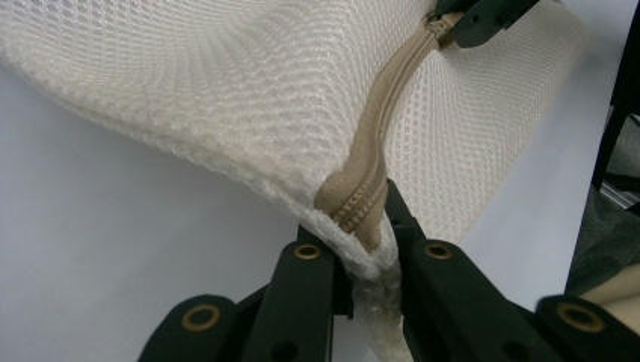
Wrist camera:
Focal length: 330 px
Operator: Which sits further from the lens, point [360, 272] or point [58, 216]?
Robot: point [58, 216]
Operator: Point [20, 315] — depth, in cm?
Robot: around 9.0 cm
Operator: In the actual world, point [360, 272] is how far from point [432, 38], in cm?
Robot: around 13.1 cm
